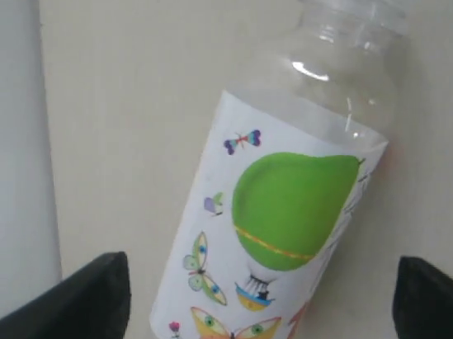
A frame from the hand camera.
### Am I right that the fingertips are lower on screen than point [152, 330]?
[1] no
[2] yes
[1]

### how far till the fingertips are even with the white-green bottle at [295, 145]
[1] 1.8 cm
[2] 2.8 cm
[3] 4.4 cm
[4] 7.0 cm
[2]

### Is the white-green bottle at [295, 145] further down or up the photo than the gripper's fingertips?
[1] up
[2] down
[1]

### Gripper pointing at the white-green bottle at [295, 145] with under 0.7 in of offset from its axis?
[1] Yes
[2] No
[2]

